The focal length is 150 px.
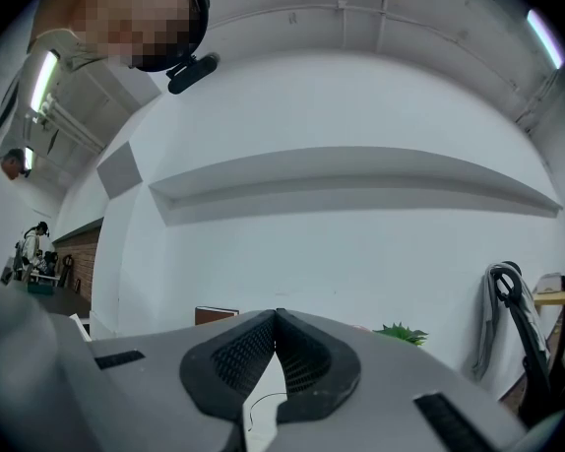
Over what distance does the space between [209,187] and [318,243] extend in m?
0.509

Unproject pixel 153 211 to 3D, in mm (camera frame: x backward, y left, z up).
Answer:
(-549, 590, 76)

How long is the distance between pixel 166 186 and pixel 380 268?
2.964 ft

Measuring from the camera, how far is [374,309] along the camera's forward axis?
394 mm

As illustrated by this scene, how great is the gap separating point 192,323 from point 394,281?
0.749 metres

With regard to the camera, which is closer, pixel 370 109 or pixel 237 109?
pixel 370 109

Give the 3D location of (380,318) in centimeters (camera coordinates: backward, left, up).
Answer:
(-38.1, -31.9, -29.2)

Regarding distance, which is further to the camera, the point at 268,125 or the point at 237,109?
the point at 237,109

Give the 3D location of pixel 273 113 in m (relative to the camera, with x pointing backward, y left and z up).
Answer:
(-0.523, 0.034, 0.450)

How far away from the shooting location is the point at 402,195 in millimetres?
502

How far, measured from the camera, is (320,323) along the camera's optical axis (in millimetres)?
80

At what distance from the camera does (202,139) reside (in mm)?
540

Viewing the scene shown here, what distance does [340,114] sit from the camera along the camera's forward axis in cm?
47.4

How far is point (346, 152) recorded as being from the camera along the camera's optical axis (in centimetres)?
43.8

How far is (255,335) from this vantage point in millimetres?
75

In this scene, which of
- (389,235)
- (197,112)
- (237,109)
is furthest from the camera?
(197,112)

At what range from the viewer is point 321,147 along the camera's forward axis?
42.6 cm

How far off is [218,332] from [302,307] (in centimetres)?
43.1

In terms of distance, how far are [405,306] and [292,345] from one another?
1.767ft

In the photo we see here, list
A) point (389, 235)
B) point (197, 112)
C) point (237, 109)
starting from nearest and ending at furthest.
point (389, 235) → point (237, 109) → point (197, 112)

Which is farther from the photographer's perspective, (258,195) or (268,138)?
(258,195)

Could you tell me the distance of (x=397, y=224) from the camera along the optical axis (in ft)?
1.545

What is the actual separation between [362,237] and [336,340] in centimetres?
48.4
